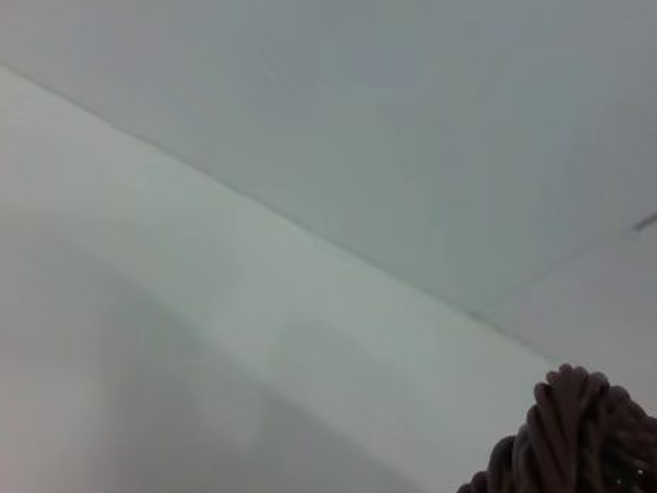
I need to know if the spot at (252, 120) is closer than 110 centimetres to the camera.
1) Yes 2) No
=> 1) Yes
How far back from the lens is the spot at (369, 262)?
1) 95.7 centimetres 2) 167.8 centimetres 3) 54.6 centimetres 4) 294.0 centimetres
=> 3) 54.6 centimetres
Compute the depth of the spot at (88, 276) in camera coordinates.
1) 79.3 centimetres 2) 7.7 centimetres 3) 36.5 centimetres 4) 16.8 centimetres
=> 3) 36.5 centimetres
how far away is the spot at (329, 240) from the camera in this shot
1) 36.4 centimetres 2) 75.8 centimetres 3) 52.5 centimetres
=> 3) 52.5 centimetres
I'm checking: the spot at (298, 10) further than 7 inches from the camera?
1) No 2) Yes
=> 2) Yes
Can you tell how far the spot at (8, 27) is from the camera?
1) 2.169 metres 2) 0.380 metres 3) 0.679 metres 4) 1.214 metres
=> 2) 0.380 metres
